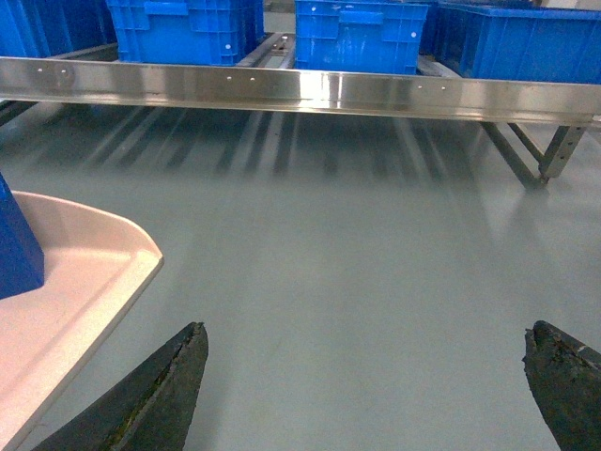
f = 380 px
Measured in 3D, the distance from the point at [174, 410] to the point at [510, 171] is 1.33 m.
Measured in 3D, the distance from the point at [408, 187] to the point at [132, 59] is 0.85 m.
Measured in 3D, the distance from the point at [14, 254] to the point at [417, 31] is 0.95 m.
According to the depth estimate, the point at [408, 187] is 1.11 m from the camera.
